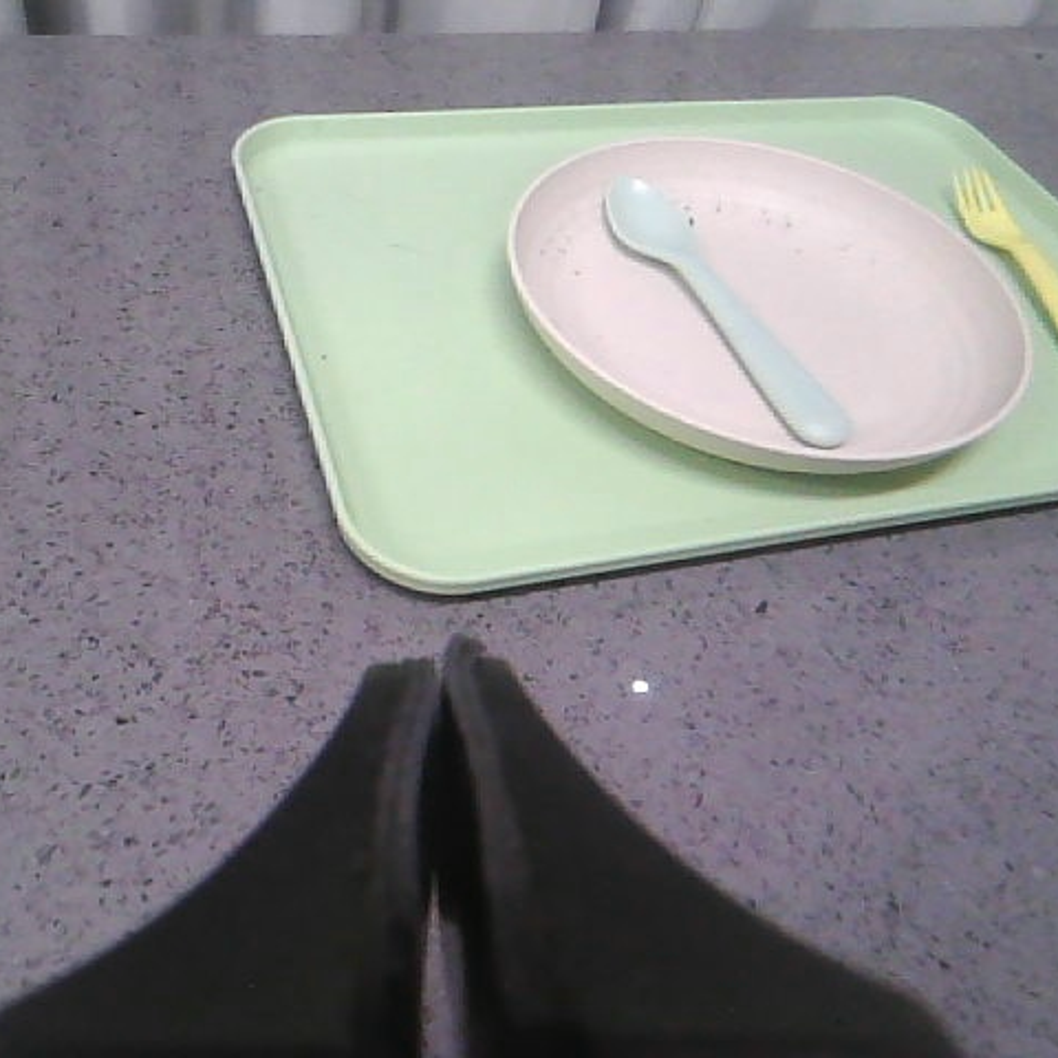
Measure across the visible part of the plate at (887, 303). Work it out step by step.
Actual size ≈ 19.4 cm
Edge pixels: (511, 221), (1023, 392)
Size in pixels = √((1023 - 511)² + (392 - 221)²) = 540 px
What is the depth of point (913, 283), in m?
0.448
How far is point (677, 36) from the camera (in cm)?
62.7
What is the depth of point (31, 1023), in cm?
5.8
